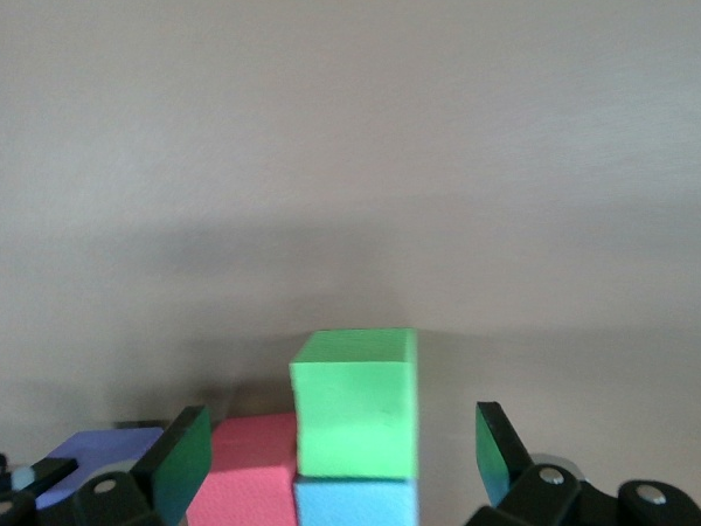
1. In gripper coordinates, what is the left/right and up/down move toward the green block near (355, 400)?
0.3 centimeters to the right and 2.2 centimeters down.
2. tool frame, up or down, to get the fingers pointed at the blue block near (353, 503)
Down.
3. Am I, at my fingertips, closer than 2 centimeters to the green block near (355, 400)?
No.
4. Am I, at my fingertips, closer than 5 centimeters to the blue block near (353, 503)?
No.
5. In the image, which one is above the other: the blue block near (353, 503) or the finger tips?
The finger tips.
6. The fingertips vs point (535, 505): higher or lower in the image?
Higher.
